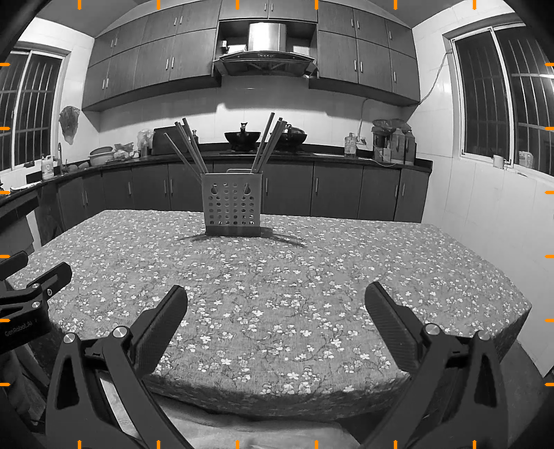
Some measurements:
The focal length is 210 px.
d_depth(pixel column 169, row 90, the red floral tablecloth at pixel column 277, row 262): 130.1 centimeters
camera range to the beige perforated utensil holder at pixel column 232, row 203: 46.4 centimeters
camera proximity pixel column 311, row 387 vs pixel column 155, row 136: pixel column 311, row 387
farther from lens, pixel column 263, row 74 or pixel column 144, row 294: pixel column 263, row 74
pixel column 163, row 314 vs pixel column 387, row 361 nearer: pixel column 163, row 314
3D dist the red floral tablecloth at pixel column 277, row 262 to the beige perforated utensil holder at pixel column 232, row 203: 17.0 centimeters
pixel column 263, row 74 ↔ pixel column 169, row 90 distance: 98.7 centimeters
